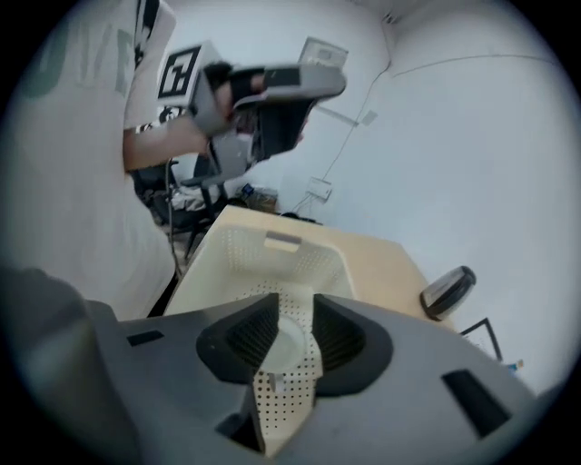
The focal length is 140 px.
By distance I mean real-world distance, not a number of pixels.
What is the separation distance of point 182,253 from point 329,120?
2.23 metres

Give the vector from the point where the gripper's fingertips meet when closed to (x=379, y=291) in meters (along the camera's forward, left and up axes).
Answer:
(0.356, -0.347, -0.191)

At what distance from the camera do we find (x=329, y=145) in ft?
4.70

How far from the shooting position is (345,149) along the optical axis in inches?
55.67

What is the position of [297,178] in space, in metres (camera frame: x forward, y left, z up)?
(1.716, -0.057, 0.660)

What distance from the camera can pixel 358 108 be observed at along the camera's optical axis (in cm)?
113.7

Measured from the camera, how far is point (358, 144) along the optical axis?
1398 mm

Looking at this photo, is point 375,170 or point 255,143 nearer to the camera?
point 255,143

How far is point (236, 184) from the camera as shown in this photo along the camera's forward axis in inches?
72.79

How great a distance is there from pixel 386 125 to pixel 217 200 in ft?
5.94

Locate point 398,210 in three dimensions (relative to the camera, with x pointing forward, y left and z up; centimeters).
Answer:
(79.6, -72.5, 13.0)

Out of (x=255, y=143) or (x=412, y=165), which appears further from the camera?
(x=412, y=165)

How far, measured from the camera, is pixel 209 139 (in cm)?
11.8

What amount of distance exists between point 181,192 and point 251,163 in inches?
45.44

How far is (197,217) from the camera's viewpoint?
1001mm

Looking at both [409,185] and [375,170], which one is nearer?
[409,185]

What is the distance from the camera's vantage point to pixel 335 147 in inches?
56.52

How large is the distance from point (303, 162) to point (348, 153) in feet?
1.78

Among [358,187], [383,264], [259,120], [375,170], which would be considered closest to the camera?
[259,120]

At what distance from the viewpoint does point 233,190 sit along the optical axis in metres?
1.90

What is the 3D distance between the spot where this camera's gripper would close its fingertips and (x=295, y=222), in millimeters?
554

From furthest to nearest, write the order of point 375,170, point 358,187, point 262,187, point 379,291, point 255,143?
point 262,187 > point 358,187 > point 375,170 > point 379,291 > point 255,143

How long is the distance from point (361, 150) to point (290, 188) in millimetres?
997

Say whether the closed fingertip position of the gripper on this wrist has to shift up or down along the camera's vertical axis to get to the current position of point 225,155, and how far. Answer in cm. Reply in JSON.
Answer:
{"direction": "up", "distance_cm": 13.2}

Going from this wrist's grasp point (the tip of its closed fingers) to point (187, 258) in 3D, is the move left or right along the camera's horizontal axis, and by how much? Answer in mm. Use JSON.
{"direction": "left", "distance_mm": 1156}

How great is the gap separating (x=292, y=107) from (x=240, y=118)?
5.5cm

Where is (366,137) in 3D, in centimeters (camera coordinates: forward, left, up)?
(125.5, -81.9, 102.4)
